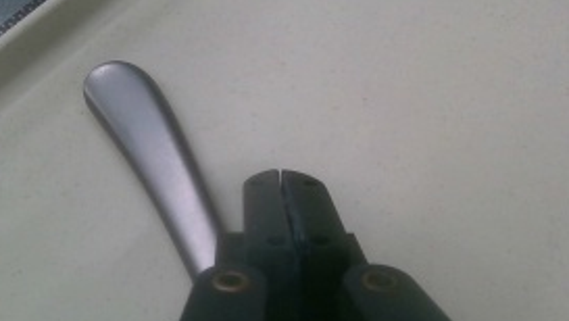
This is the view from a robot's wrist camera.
- Distance, the spot at pixel (526, 3) to the spot at pixel (324, 167)?
(1) 17.6 cm (2) 4.0 cm (3) 1.9 cm (4) 8.4 cm
- (4) 8.4 cm
- need distance the spot at pixel (363, 109) to the spot at pixel (238, 292)
(1) 13.9 cm (2) 25.7 cm (3) 4.1 cm (4) 7.5 cm
- (4) 7.5 cm
- Tell me how far into the scene the spot at pixel (324, 167) sits, measured from the camera.
(1) 12.0 cm (2) 18.4 cm (3) 7.8 cm
- (1) 12.0 cm
- Along the viewing direction, how far away is the spot at pixel (567, 226)?
(1) 3.3 cm (2) 7.8 cm (3) 5.1 cm (4) 12.1 cm
- (4) 12.1 cm
- What's the camera's distance to the spot at pixel (526, 3)?
(1) 8.9 cm (2) 14.6 cm
- (2) 14.6 cm
